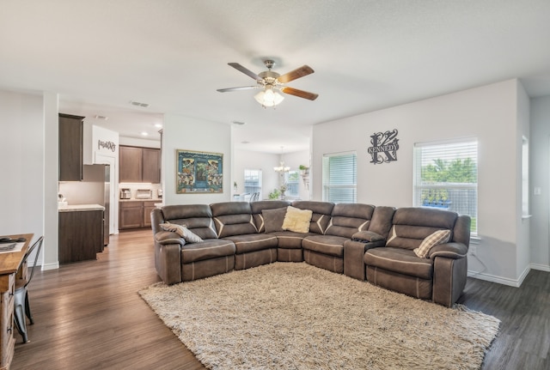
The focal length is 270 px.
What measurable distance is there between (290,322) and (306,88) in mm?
3054

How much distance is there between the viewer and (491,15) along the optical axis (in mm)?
2207

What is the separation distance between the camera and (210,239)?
4.19 metres

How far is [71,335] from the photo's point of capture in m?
2.31

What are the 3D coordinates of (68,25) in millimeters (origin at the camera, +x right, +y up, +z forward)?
(-1831, 1416, 2393)

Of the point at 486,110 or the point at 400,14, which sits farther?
the point at 486,110

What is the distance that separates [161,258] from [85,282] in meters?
1.05

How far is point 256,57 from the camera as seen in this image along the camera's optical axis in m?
2.96

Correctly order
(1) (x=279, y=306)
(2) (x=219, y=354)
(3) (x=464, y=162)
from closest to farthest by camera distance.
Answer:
(2) (x=219, y=354) → (1) (x=279, y=306) → (3) (x=464, y=162)

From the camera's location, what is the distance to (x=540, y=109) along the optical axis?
419 centimetres

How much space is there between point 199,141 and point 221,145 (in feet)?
1.69

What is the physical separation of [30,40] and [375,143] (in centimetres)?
496

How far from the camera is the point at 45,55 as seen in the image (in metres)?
2.95

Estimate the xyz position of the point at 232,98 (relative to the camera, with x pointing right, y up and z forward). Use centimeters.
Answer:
(-69, 141, 439)

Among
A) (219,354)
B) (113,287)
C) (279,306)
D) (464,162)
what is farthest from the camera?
(464,162)

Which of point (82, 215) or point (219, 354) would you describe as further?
point (82, 215)

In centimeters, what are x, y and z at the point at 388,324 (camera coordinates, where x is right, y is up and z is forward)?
(104, -128, 246)

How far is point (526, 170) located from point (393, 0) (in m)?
3.74

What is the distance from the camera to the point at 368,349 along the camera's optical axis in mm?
2086

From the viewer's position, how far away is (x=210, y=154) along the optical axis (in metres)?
5.88

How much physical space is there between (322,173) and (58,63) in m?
4.74

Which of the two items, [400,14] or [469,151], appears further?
[469,151]

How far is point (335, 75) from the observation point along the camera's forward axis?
11.3ft
